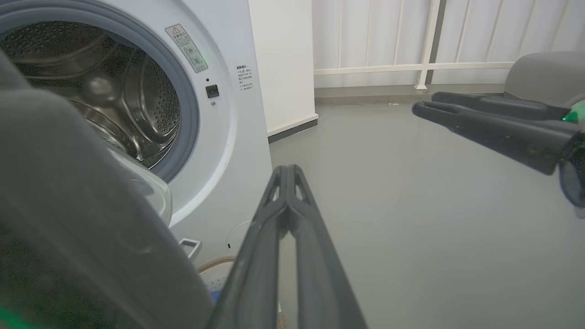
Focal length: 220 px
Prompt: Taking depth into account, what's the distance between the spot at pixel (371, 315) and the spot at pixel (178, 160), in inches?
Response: Looks like 21.5 inches.

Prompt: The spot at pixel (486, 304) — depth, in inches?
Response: About 19.5 inches from the camera.

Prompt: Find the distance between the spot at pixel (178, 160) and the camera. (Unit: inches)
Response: Approximately 17.5 inches.

